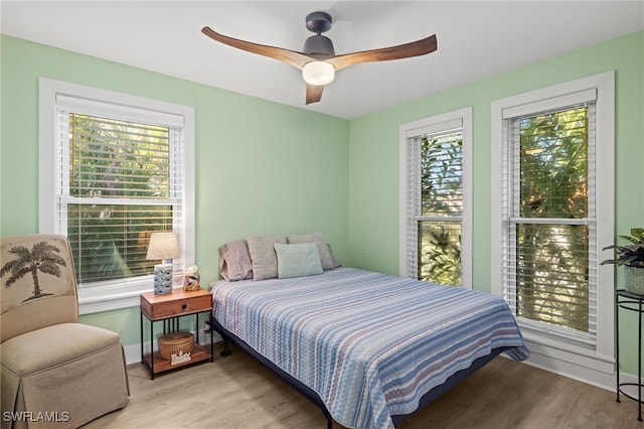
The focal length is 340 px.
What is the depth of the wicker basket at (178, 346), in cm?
286.1
